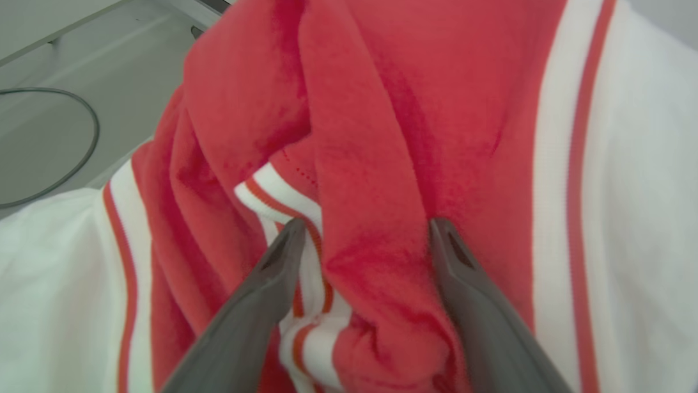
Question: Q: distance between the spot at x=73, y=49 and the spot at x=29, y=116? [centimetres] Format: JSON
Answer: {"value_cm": 16.5}

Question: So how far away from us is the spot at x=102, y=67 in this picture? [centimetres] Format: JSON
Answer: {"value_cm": 59.9}

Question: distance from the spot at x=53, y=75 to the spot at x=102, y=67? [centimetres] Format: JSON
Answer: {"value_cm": 8.1}

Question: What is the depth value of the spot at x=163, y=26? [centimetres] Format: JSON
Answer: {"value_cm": 67.6}

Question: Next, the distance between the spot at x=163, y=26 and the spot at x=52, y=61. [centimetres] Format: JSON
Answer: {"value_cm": 21.4}

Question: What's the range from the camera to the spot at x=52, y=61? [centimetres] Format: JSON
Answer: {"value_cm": 58.2}

